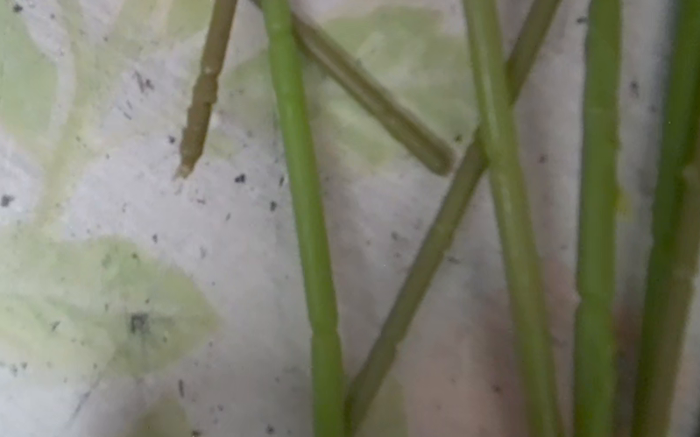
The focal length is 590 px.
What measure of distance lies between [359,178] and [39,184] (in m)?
0.06

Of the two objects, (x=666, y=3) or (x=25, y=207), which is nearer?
(x=25, y=207)

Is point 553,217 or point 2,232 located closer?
point 2,232

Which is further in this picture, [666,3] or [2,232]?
[666,3]

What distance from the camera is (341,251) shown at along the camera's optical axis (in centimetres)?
11.9

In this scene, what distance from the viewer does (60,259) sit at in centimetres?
10.8

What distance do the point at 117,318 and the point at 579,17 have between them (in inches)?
4.06

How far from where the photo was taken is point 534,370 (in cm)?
11.9

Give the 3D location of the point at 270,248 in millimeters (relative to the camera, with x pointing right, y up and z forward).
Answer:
(-16, -5, 116)

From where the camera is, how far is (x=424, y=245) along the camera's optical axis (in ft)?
0.40

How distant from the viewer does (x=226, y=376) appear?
11.6 centimetres

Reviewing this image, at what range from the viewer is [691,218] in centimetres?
12.4

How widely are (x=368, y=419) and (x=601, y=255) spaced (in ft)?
0.16

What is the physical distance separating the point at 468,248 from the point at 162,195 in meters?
0.06

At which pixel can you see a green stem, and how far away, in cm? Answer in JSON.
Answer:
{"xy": [299, 165], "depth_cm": 10.9}

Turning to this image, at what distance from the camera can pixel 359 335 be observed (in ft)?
0.40

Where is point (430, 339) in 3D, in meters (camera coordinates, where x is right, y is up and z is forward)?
(0.013, -0.021, 0.123)

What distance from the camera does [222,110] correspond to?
11.2 cm
